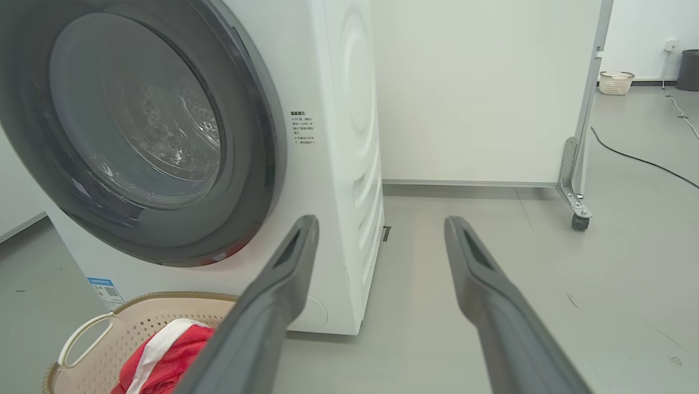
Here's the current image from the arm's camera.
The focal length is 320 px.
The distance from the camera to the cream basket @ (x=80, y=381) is 0.482 metres.
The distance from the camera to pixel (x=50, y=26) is 0.420 metres.
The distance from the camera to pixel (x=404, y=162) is 1.038 metres.
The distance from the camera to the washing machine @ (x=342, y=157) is 0.485 metres.
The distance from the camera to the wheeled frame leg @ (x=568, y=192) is 0.909 metres.
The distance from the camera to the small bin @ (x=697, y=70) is 1.943 metres.
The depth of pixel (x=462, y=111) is 0.926 metres.
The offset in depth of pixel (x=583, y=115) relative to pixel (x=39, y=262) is -0.198 metres.
